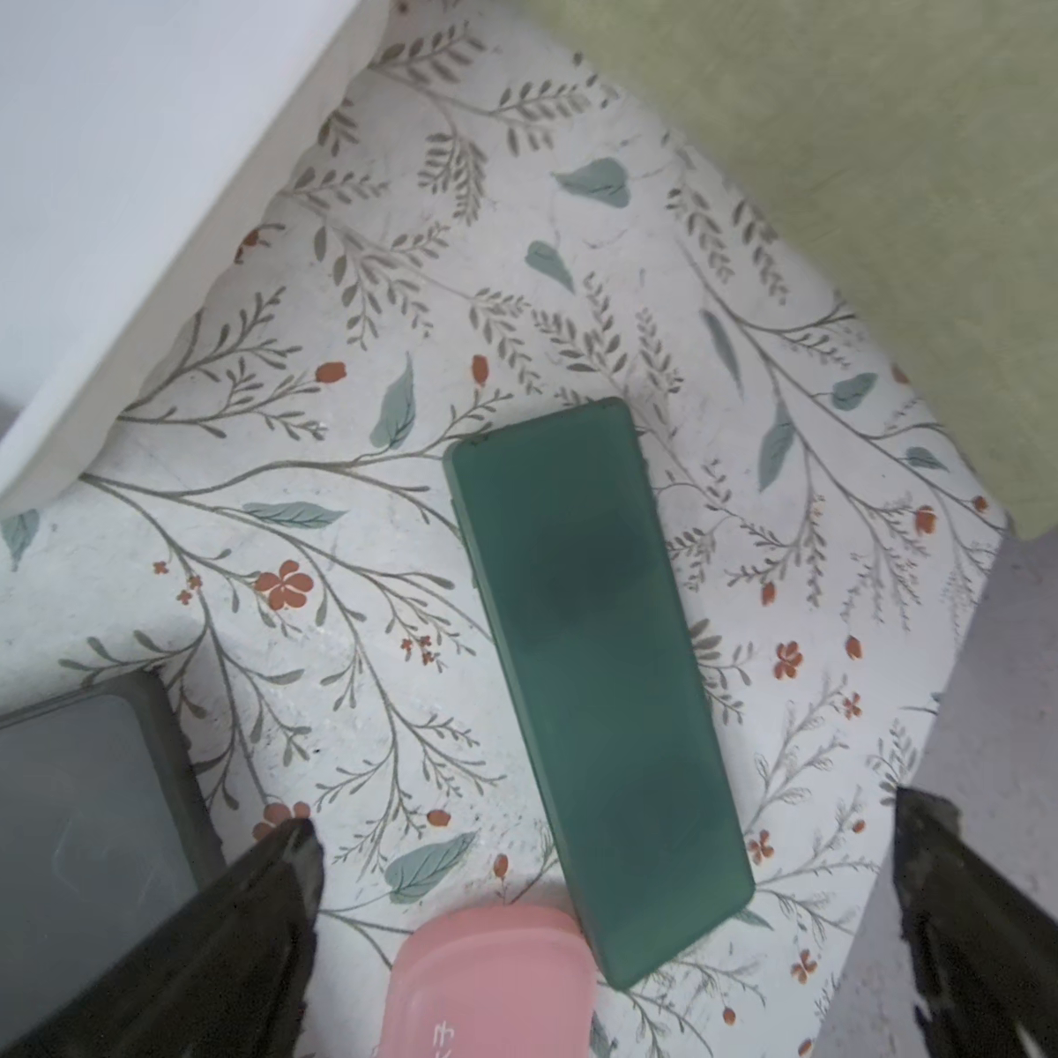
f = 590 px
how wide would u say the green case at (554, 501) is
[1] 1.6 inches
[2] 2.8 inches
=> 2
How much does the green case at (554, 501) measure along its longest side?
[1] 28.3 inches
[2] 7.8 inches
[3] 14.9 inches
=> 2
Please tell me the depth of the pink case at (495, 972) as seen from the camera.
[1] 36.2 inches
[2] 8.2 inches
[3] 22.1 inches
[4] 13.5 inches
=> 2
I want to know how far the green case at (554, 501) is from the camera.
[1] 8.3 inches
[2] 15.2 inches
[3] 28.1 inches
[4] 4.5 inches
=> 1
